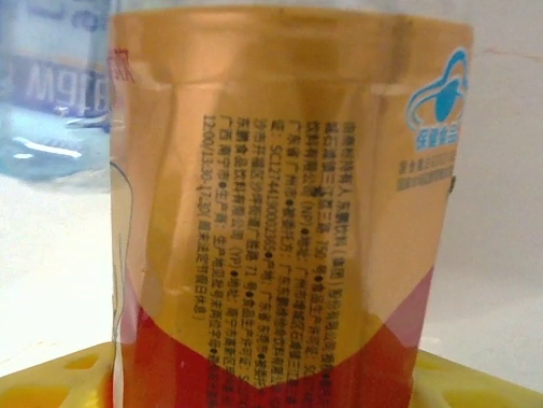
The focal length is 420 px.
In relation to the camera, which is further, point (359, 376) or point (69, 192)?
point (69, 192)

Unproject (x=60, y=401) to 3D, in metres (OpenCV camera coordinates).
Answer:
(-0.035, 0.033, 0.068)

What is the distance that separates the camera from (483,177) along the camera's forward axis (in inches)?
4.67

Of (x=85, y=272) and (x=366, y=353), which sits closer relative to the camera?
(x=366, y=353)

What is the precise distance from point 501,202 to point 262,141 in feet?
0.302

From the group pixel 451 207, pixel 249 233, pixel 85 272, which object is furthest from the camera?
pixel 85 272

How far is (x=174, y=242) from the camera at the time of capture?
58mm

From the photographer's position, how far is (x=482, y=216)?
121mm

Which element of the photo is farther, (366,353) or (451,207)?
(451,207)

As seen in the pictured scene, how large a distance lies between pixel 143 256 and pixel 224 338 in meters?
0.017

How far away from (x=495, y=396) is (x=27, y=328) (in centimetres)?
15.3

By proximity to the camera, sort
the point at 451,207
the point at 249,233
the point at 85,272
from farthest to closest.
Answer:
the point at 85,272 > the point at 451,207 > the point at 249,233

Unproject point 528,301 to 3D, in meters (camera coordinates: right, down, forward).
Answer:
(0.074, 0.028, 0.124)

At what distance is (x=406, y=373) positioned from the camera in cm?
7.4

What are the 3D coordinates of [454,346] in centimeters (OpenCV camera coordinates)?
(5.6, 4.3, 13.0)

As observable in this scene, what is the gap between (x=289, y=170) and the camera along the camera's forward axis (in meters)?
0.054

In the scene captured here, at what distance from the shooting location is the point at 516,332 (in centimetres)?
12.6

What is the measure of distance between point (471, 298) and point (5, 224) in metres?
0.155

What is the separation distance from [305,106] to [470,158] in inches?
3.21

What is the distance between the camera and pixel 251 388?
59mm

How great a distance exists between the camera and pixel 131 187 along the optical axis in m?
0.060

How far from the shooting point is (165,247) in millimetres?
58

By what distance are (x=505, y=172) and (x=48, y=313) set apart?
156 mm
